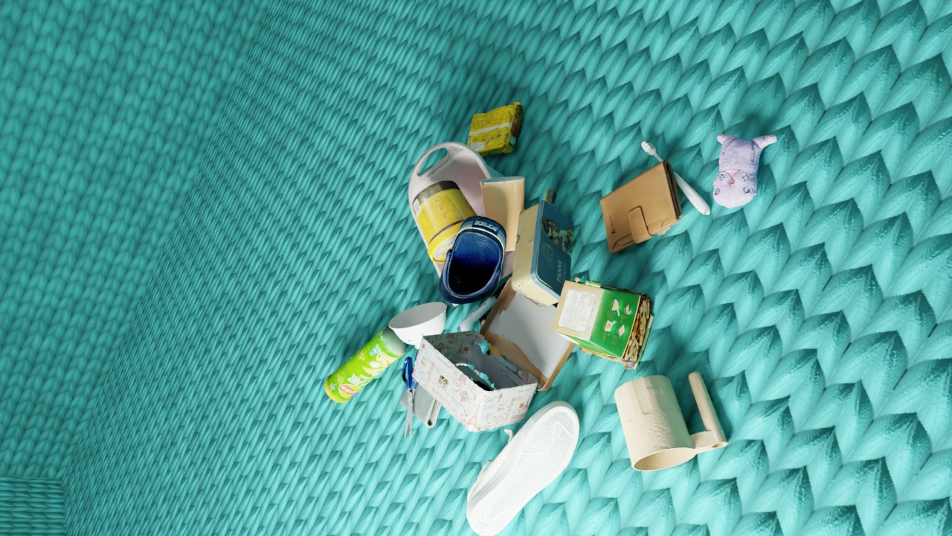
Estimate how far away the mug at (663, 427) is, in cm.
90.6
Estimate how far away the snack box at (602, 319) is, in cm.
101.2
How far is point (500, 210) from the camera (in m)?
1.151
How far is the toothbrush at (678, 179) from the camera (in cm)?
103.1
